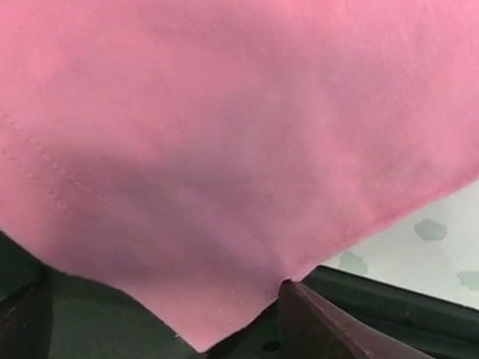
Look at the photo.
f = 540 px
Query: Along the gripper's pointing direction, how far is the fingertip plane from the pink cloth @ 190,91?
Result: 0.5 in
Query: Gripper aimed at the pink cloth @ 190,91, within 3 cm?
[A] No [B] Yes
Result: A
